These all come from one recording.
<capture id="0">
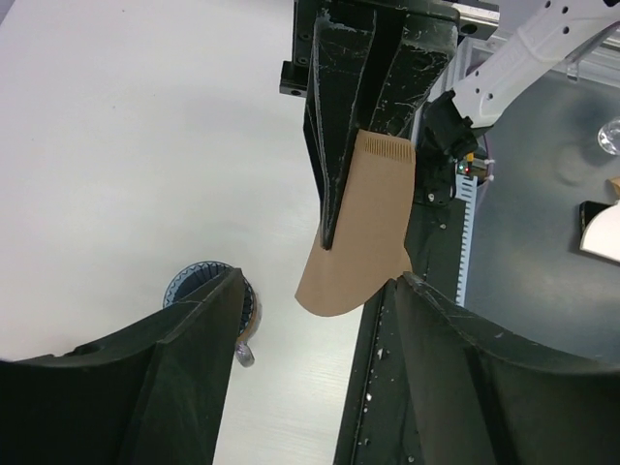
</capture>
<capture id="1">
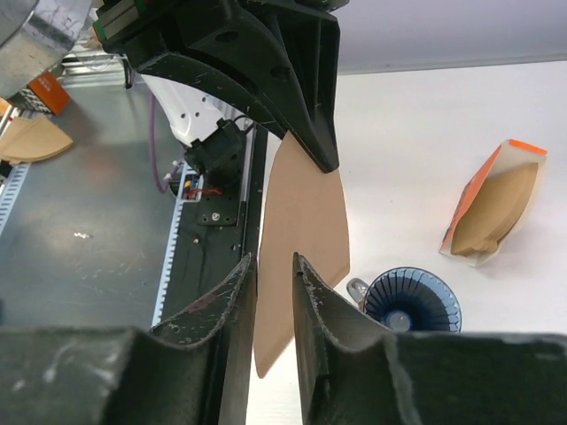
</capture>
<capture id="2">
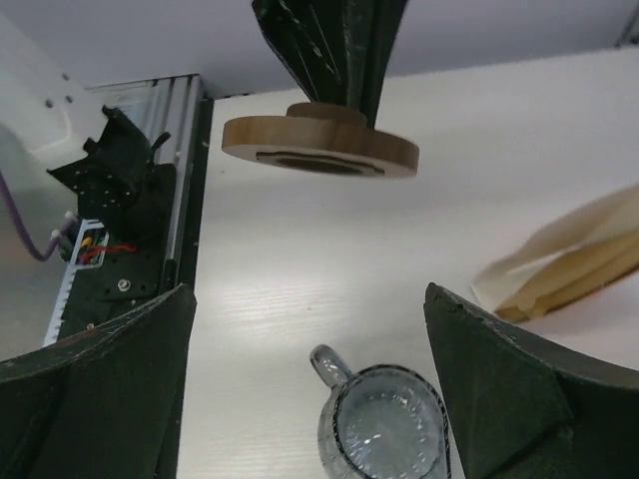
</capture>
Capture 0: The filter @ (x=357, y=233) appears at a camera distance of 18.2cm.
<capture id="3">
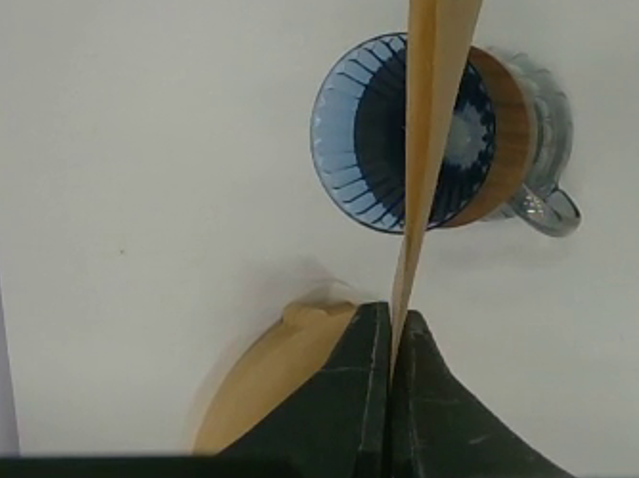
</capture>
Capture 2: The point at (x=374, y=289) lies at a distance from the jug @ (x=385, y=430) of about 13.8cm.
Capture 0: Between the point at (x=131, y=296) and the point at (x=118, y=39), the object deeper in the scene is the point at (x=118, y=39).
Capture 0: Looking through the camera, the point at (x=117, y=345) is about 7.6cm away.
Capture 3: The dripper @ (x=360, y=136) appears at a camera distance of 39.1cm.
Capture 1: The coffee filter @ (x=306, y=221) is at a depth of 18.7cm.
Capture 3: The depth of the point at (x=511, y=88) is 36.7cm.
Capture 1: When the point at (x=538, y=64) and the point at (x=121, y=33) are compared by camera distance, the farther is the point at (x=538, y=64).
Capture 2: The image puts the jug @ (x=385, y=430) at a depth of 33.6cm.
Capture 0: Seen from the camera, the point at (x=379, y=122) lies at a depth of 16.8cm.
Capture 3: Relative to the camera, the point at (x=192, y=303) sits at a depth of 63.0cm.
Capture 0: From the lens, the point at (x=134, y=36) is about 66.3cm away.
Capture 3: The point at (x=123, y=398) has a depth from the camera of 68.2cm.
